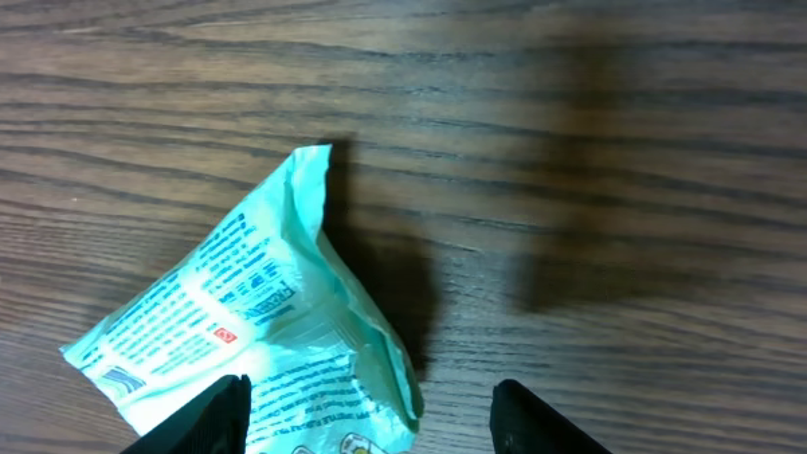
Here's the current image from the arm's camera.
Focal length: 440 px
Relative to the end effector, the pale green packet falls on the left.
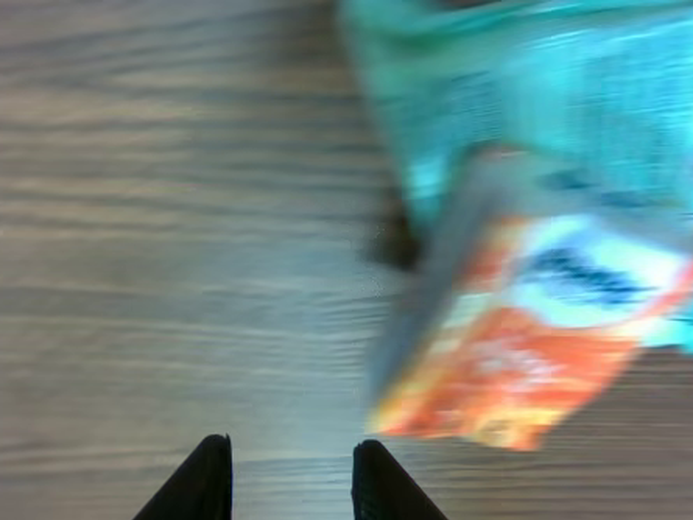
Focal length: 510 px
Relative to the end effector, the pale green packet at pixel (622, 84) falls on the right.
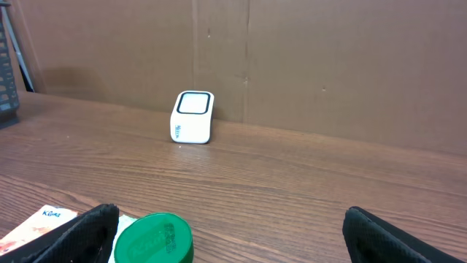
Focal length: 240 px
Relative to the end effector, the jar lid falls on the left.
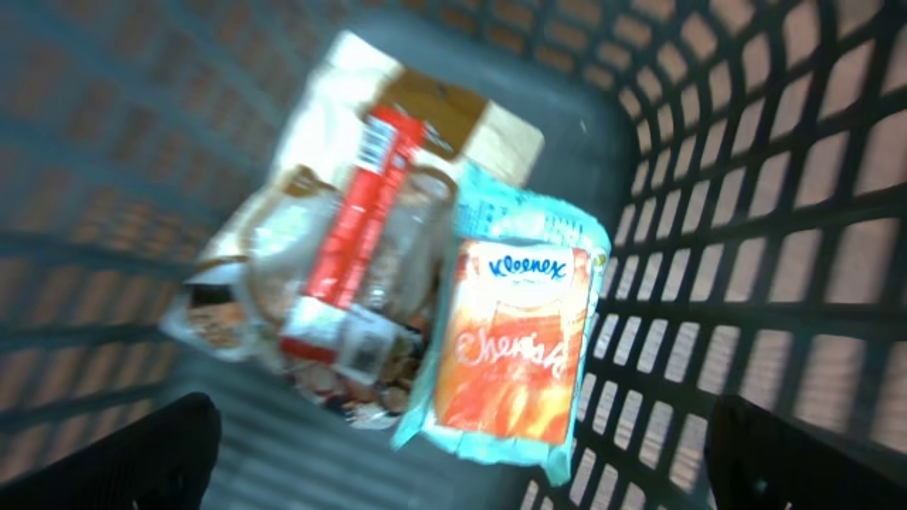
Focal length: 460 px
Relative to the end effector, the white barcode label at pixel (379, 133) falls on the left.
